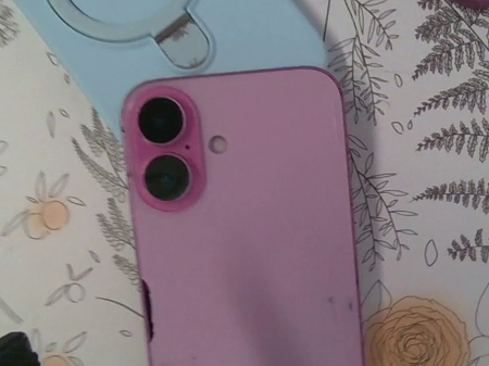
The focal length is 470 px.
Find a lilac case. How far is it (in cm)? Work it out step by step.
Position in the image: (242, 245)
Endpoints: (141, 275), (355, 257)
Size in the image = √((355 - 141)² + (275 - 257)²) = 215 px
True size ≈ 6.9 cm
Distance from the camera = focal length × true size / size in the image = 470 × 6.9 / 215 = 15.1 cm
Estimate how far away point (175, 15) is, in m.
0.156
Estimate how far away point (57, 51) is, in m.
0.158
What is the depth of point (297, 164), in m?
0.148
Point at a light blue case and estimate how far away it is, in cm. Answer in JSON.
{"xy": [201, 17], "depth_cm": 15.6}
